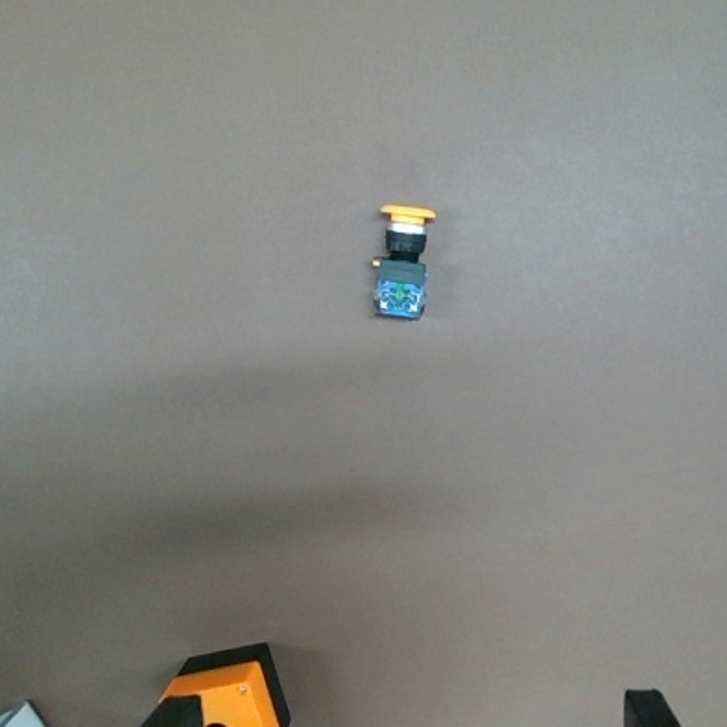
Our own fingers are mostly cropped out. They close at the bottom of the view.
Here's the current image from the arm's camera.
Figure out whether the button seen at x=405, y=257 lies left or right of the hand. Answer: Left.
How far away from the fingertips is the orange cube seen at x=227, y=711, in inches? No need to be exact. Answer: 17 in.
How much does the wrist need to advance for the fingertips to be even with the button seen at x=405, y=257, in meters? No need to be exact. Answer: 0.37 m.
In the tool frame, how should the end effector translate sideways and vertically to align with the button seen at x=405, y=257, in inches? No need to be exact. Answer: Left: 1 in and up: 6 in.
